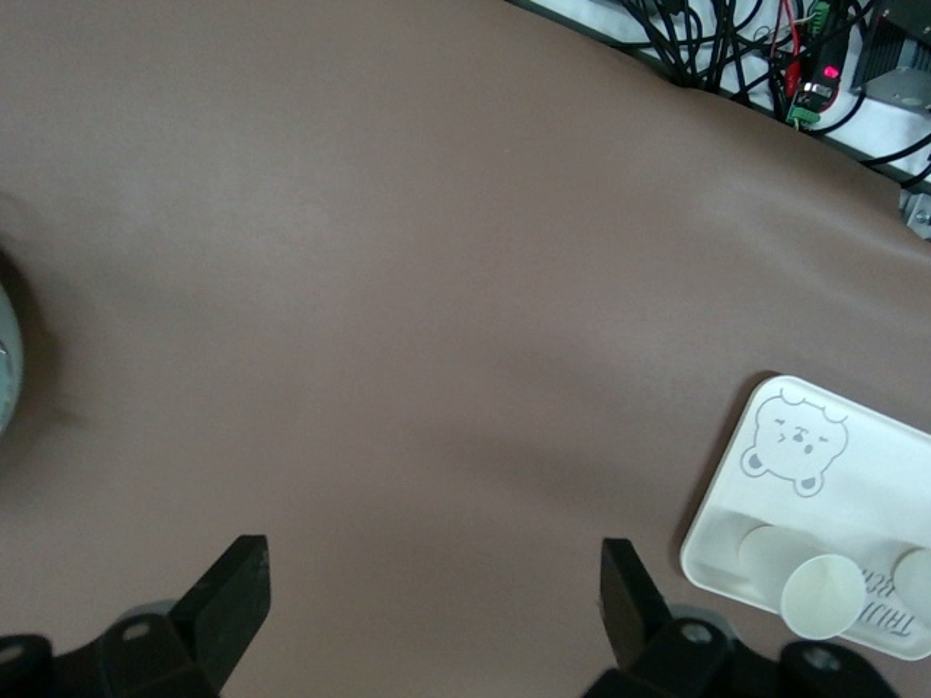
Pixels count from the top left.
[request] Give the along-axis distance from the fingertip plane to the cup at x=816, y=588.
1) 0.156 meters
2) 0.289 meters
3) 0.533 meters
[reply] 2
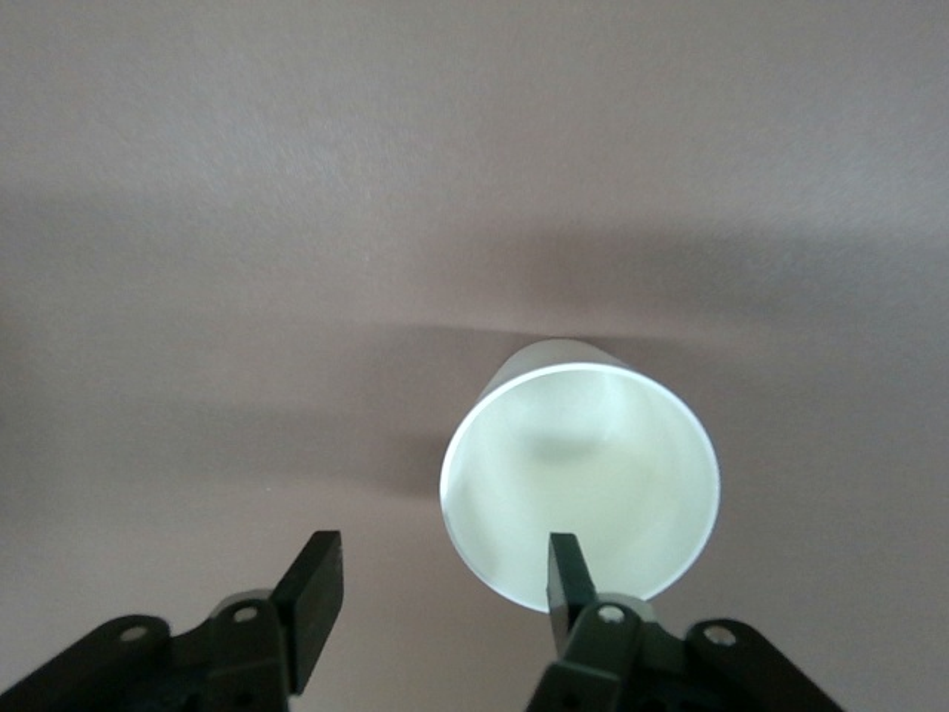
[request] Give the along-axis distance from the fingertip plane to the cup at x=574, y=445.
1) 0.046 meters
2) 0.079 meters
[reply] 2
